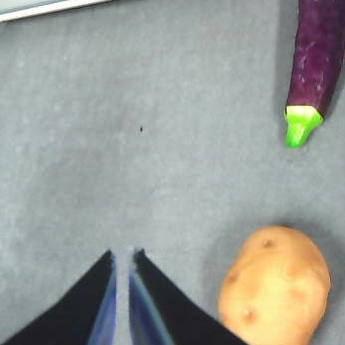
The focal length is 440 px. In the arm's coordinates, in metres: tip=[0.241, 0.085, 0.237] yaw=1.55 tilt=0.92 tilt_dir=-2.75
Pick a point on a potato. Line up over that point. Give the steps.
Potato: at (275, 287)
Where the gripper would land: (257, 325)
Gap right in the picture ≈ 0.015 m
Gap up in the picture ≈ 0.021 m
Picture right, in the arm's axes = (cos(yaw), sin(yaw)) = (cos(1.55), sin(1.55)) = (0.021, 1.000)
Picture up, in the arm's axes = (-sin(yaw), cos(yaw)) = (-1.000, 0.021)
Move = gap right × picture right + gap up × picture up = 0.015 × (0.021, 1.000) + 0.021 × (-1.000, 0.021) = (-0.021, 0.015) m
Target = tip + move = (0.241, 0.085) + (-0.021, 0.015) = (0.220, 0.100) m
Length of the move = √((-0.021)² + 0.015²) = 0.026 m
Lined up before moving (within 0.02 m)? 0.026 ≥ 0.02, so no
